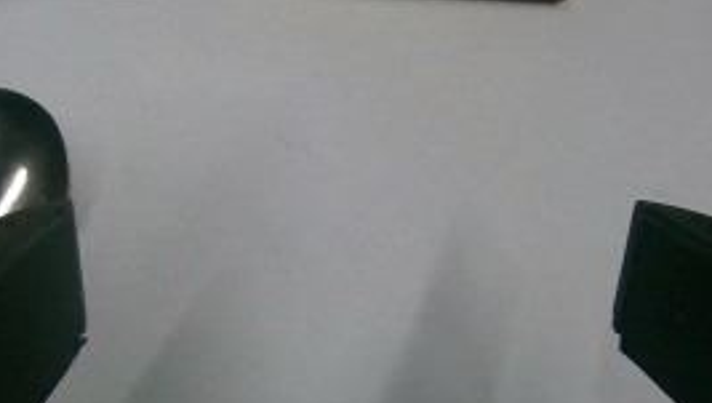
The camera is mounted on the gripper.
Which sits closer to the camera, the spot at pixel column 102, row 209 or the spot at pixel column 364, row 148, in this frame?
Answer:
Pretty sure it's the spot at pixel column 102, row 209.
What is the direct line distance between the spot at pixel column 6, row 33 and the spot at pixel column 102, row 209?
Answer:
Straight line: 7.0 centimeters.
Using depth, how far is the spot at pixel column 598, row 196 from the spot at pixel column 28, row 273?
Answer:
The distance is about 15.0 centimeters.
